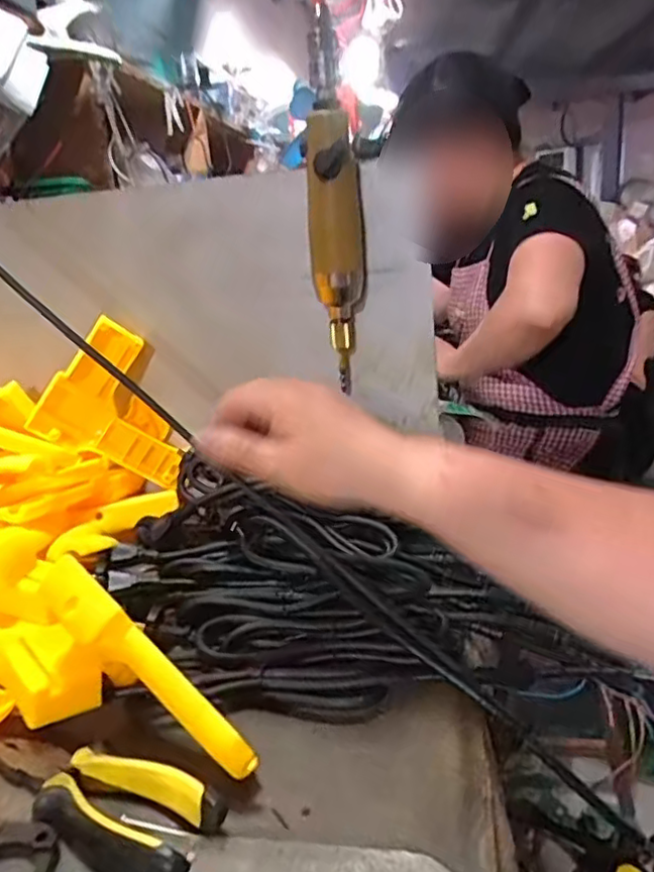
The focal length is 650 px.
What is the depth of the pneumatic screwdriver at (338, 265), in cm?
51.8
